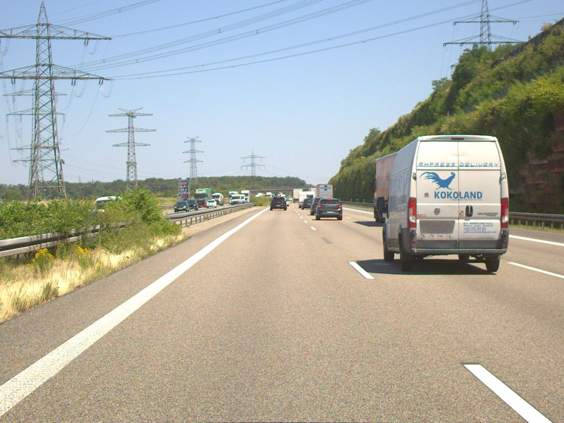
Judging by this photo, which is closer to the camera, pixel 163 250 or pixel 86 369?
pixel 86 369

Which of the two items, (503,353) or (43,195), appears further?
(43,195)

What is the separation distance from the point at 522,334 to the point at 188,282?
27.9 ft

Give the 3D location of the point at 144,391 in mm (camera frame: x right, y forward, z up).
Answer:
(-1063, 9355, -1381)

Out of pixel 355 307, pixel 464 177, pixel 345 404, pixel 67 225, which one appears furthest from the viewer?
pixel 67 225

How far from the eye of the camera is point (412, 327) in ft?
46.0

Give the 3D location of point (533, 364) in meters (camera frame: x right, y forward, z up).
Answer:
(2.29, 10.99, -1.38)

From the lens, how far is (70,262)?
22955 mm

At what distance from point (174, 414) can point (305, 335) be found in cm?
476

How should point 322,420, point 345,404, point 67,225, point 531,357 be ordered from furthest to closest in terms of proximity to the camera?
point 67,225
point 531,357
point 345,404
point 322,420

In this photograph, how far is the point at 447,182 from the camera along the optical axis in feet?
73.7

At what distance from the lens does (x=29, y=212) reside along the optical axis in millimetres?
23522

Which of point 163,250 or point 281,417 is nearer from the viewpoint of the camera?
point 281,417

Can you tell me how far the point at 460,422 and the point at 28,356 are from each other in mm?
4760

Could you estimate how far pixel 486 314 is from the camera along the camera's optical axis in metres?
15.7

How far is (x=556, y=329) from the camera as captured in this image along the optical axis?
13934 mm

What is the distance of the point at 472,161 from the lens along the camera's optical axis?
2250 centimetres

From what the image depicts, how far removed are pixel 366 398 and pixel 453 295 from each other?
968cm

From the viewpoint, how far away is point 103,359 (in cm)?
1109

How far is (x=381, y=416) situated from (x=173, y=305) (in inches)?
334

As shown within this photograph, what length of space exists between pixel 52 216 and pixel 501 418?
17841 mm

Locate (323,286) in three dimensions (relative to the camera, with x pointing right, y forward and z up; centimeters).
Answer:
(70, 2014, -124)

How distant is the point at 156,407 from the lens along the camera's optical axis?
863 centimetres
